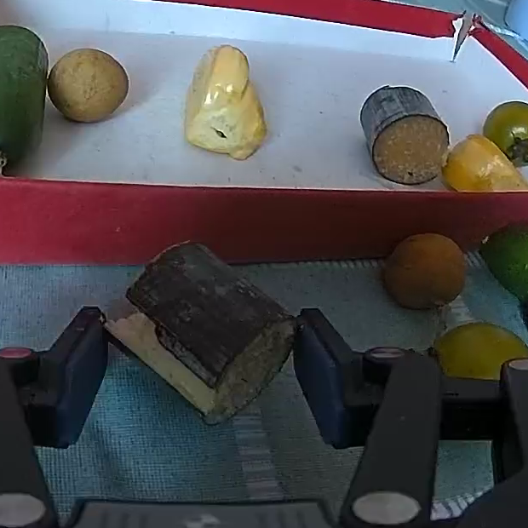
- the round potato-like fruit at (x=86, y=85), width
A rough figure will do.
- 3 cm
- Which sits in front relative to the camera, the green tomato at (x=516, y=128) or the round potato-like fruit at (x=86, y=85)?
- the round potato-like fruit
